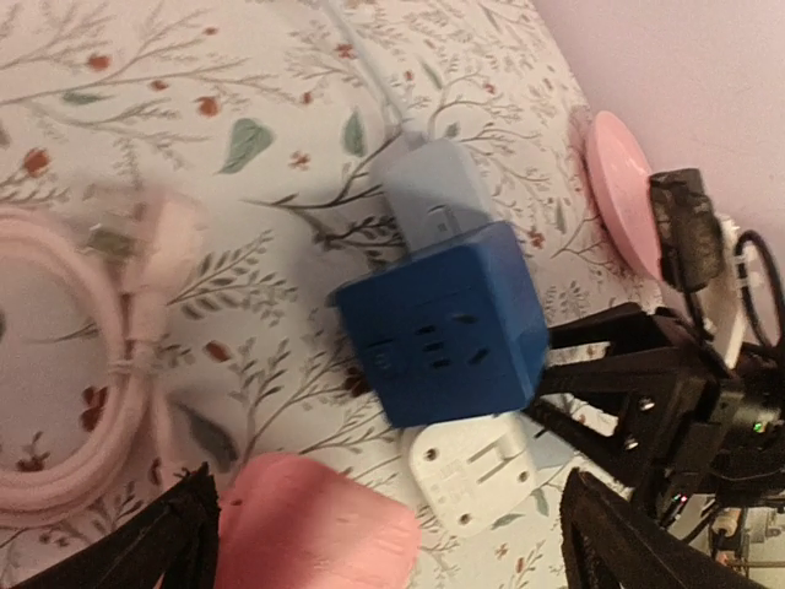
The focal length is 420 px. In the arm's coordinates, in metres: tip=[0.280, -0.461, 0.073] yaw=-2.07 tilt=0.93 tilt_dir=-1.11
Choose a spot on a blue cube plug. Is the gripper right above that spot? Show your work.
Blue cube plug: at (448, 330)
Spot straight below the gripper: (337, 483)
Error right in the image ≈ 0.032 m
Error up in the image ≈ 0.047 m
Image right, in the arm's axes = (cos(yaw), sin(yaw)) = (cos(-2.07), sin(-2.07)) = (-0.479, -0.878)
Image up, in the arm's axes = (-sin(yaw), cos(yaw)) = (0.878, -0.479)
Move = error right × image right + error up × image up = 0.032 × (-0.479, -0.878) + 0.047 × (0.878, -0.479) = (0.026, -0.051) m
Target = tip + move = (0.280, -0.461) + (0.026, -0.051) = (0.306, -0.512) m
Distance to move = √(0.026² + (-0.051)²) = 0.057 m
Lined up (within 0.02 m)? 0.057 ≥ 0.02, so no
